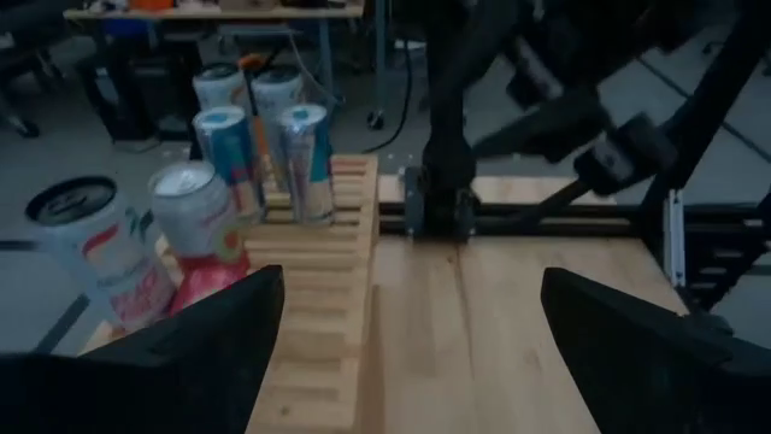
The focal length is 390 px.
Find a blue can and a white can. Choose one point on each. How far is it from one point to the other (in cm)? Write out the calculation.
Blue can: at (221, 122), depth ~ 40.0 cm
White can: at (221, 82), depth ~ 44.3 cm
Offset in the image plane ~ 5.9 cm
Depth offset = 44.3 - 40.0 = 4.3 cm
Distance = sqrt(offset in the image plane**2 + depth offset**2) = sqrt(5.9**2 + 4.3**2) = 7.3 cm
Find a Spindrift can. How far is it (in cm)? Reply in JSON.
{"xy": [304, 118], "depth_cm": 40.1}
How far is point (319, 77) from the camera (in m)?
3.43
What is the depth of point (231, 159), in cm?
41.4
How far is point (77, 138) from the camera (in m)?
2.81
